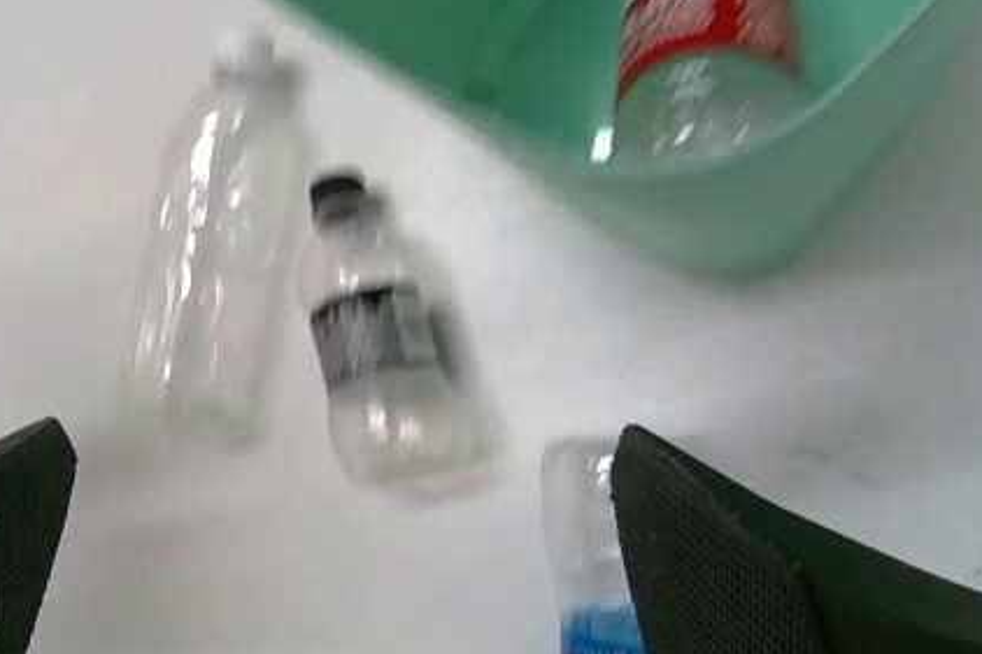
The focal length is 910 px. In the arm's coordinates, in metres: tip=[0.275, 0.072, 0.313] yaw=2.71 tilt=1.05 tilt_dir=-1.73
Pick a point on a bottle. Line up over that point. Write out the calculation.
Bottle: pixel (710, 38)
Going straight down, the gripper lands at: (634, 437)
Error right in the picture ≈ 0.048 m
Error up in the picture ≈ 0.131 m
Picture right, in the arm's axes = (cos(yaw), sin(yaw)) = (cos(2.71), sin(2.71)) = (-0.908, 0.418)
Picture up, in the arm's axes = (-sin(yaw), cos(yaw)) = (-0.418, -0.908)
Move = error right * picture right + error up * picture up = 0.048 * (-0.908, 0.418) + 0.131 * (-0.418, -0.908) = (-0.098, -0.099) m
New position = tip + move = (0.275, 0.072) + (-0.098, -0.099) = (0.177, -0.027) m
Distance to move = sqrt((-0.098)^2 + (-0.099)^2) = 0.139 m
Already lined up (within 0.02 m)? 0.139 >= 0.02, so no
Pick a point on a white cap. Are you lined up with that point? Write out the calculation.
White cap: pixel (245, 50)
Going straight down, the gripper lands at: (634, 437)
Error right in the picture ≈ -0.190 m
Error up in the picture ≈ 0.201 m
Picture right, in the arm's axes = (cos(yaw), sin(yaw)) = (cos(2.71), sin(2.71)) = (-0.908, 0.418)
Picture up, in the arm's axes = (-sin(yaw), cos(yaw)) = (-0.418, -0.908)
Move = error right * picture right + error up * picture up = -0.190 * (-0.908, 0.418) + 0.201 * (-0.418, -0.908) = (0.089, -0.262) m
New position = tip + move = (0.275, 0.072) + (0.089, -0.262) = (0.364, -0.190) m
Distance to move = sqrt(0.089^2 + (-0.262)^2) = 0.277 m
Lined up (within 0.02 m)? 0.277 >= 0.02, so no
